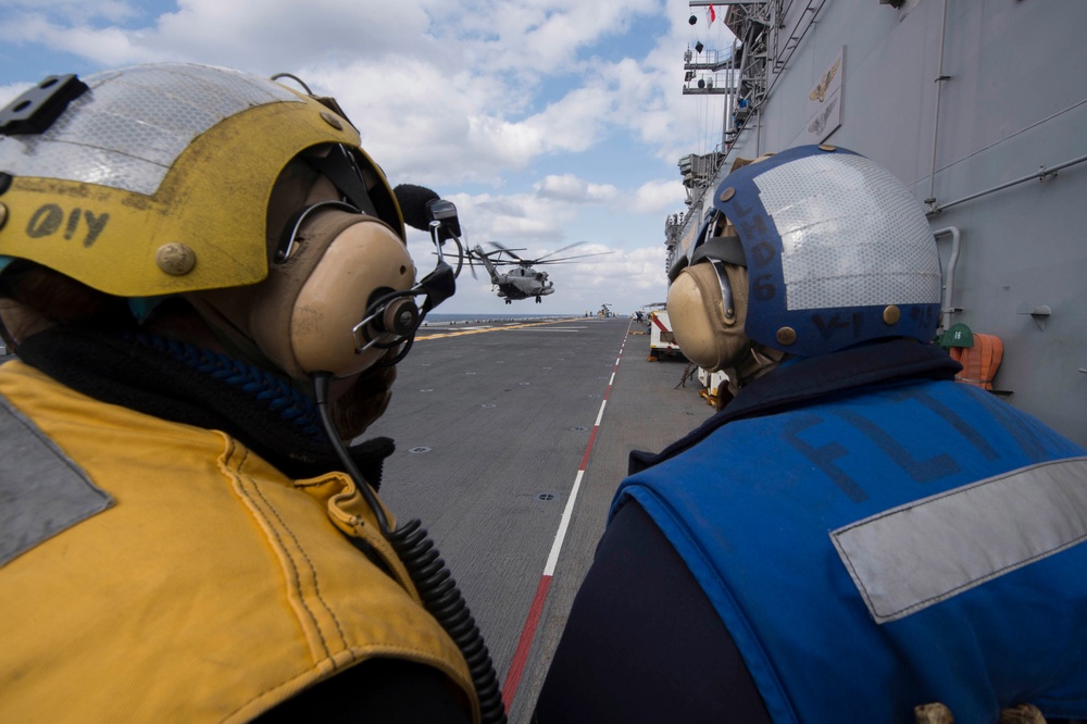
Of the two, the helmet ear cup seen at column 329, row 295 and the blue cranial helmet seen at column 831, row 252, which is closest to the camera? helmet ear cup
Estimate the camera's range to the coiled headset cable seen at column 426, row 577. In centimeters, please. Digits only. 46.4
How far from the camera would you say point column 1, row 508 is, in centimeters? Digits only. 30.9
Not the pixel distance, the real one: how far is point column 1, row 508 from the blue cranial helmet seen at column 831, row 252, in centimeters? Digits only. 57.6
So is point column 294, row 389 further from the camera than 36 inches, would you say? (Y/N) N.
